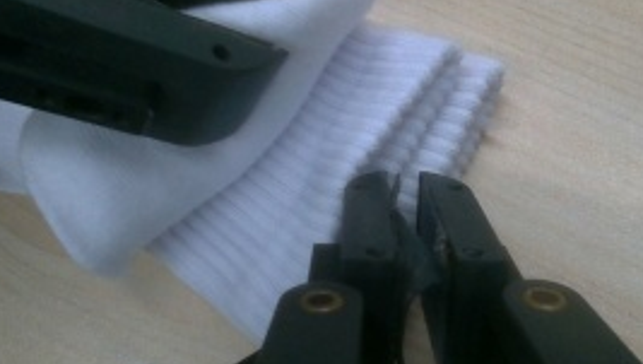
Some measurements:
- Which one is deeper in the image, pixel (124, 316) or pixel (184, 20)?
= pixel (124, 316)
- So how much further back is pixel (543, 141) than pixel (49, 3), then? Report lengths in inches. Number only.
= 1.7
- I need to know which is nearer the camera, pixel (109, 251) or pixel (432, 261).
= pixel (432, 261)
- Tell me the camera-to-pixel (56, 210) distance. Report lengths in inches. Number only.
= 3.9
